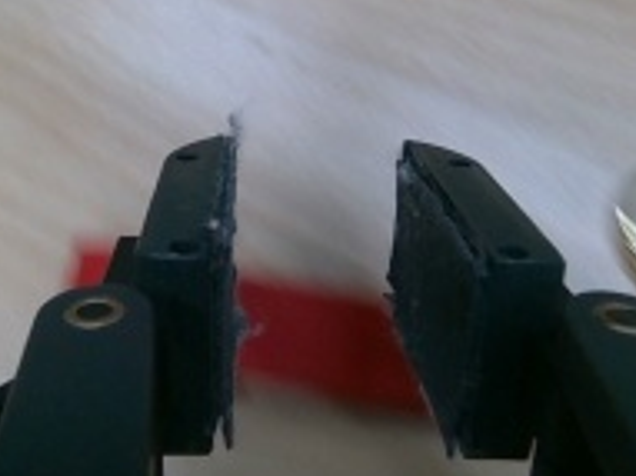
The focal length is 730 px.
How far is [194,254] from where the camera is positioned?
0.252 ft

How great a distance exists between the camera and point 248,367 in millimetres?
121

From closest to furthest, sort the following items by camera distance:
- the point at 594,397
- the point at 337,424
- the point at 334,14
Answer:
1. the point at 594,397
2. the point at 337,424
3. the point at 334,14

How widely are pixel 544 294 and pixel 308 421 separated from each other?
5.5 cm

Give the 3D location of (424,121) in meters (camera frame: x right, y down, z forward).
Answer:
(0.019, -0.022, 0.134)

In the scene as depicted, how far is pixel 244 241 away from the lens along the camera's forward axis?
127 mm

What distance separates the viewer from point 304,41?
0.452ft

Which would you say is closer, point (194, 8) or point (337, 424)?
point (337, 424)

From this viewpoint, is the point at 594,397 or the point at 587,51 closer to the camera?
the point at 594,397

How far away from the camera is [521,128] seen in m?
0.13

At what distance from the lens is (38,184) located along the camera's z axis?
0.426 ft

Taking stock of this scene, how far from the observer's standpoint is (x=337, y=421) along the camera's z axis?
119 millimetres

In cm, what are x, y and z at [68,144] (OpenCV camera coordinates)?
(-4.7, -1.7, 13.2)

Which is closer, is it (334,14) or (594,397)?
(594,397)

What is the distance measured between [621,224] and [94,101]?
0.10 m

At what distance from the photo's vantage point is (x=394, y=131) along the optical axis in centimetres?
13.3

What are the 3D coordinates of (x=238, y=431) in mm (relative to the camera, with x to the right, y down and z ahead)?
(-13, 31, 118)

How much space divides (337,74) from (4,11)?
0.227 feet

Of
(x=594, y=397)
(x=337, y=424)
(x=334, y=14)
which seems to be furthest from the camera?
(x=334, y=14)

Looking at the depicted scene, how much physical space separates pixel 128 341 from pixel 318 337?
59 millimetres

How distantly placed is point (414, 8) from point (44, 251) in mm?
84

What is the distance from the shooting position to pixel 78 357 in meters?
0.07

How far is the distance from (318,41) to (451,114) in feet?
0.10
